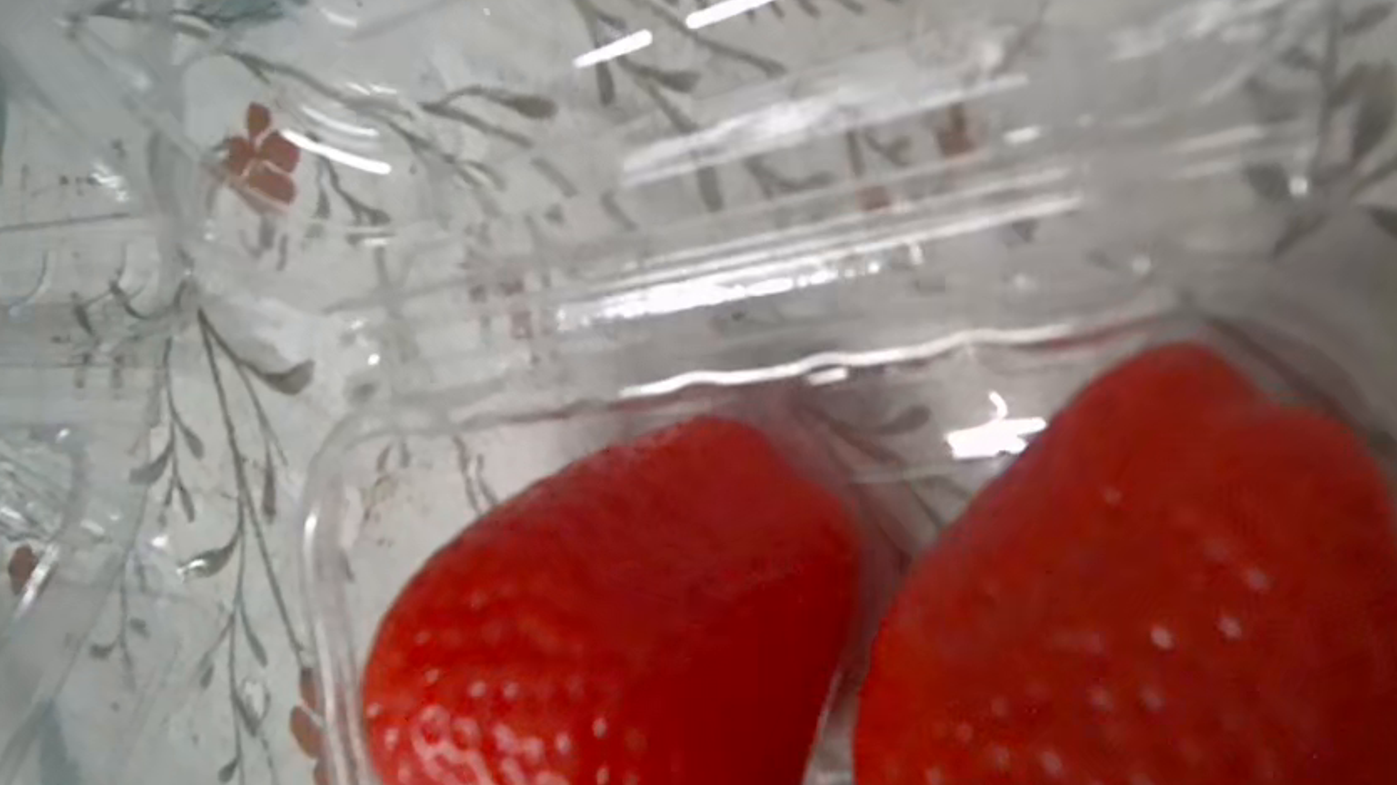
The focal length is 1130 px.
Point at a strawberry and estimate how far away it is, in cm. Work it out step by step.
Location: (608, 643)
Edge pixels: (428, 562), (805, 757)
Size in pixels = sqrt((805 - 428)^2 + (757 - 562)^2) = 424 px
Real size ≈ 3.7 cm
Depth = focal length * real size / size in pixels = 1130 * 3.7 / 424 = 9.9 cm
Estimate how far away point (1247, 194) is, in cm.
9.4
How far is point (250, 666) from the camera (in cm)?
16.2
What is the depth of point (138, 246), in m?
0.17
